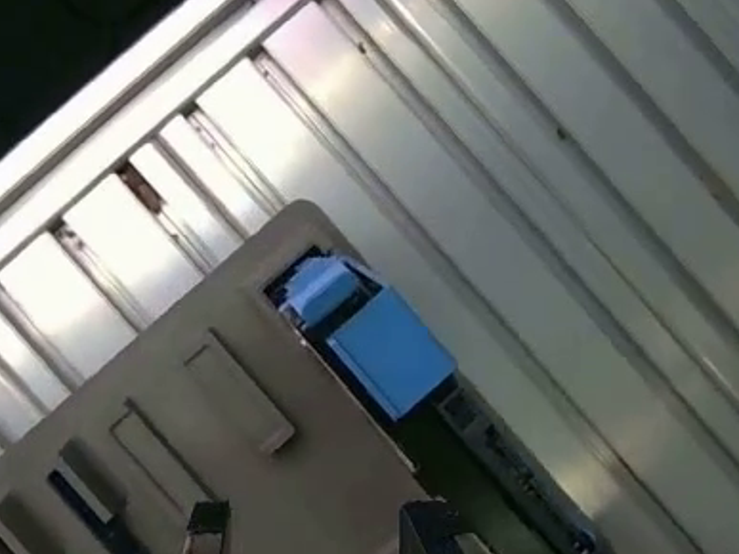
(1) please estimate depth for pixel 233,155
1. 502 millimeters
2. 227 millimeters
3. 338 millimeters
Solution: 3
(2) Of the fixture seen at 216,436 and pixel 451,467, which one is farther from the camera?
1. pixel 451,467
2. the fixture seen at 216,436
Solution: 2
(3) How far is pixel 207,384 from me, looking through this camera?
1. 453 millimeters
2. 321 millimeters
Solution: 2
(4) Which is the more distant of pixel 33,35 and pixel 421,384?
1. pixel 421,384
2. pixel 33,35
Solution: 2
